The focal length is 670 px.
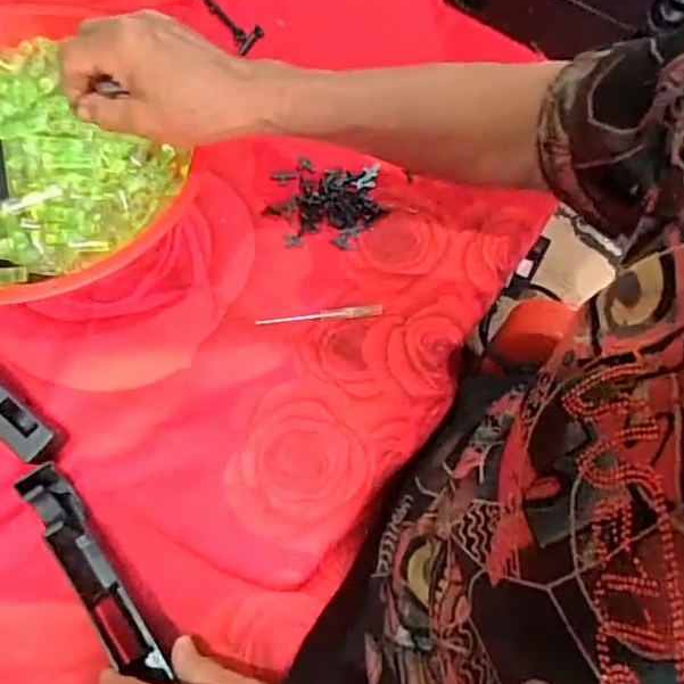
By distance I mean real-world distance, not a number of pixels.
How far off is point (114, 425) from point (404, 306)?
0.216m

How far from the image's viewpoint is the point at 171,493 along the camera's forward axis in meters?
0.406

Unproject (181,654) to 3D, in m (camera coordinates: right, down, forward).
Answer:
(-0.084, 0.163, 0.343)

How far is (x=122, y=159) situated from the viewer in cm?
45.7

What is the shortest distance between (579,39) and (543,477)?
0.469 m

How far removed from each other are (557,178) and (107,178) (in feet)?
0.960

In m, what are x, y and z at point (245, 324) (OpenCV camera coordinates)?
(-0.068, -0.012, 0.467)

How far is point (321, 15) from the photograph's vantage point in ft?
2.057

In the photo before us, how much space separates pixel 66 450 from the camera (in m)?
0.408

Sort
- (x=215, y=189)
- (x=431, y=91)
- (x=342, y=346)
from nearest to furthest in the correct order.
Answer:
(x=431, y=91) → (x=342, y=346) → (x=215, y=189)

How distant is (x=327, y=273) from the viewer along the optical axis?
0.498m

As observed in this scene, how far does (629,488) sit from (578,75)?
238 millimetres

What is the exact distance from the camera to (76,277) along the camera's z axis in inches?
15.36

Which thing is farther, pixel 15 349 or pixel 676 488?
pixel 15 349

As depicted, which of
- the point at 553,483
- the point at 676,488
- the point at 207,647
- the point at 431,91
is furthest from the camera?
the point at 431,91

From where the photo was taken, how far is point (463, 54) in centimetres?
63.6

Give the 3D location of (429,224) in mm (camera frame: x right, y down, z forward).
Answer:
(68, -91, 523)

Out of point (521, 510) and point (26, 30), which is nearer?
point (521, 510)

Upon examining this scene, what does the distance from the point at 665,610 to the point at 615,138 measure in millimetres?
223

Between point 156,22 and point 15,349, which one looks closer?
point 156,22

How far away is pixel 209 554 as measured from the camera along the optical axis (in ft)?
1.285

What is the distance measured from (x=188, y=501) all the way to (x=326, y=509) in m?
0.085

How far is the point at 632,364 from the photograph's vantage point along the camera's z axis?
25.1 centimetres
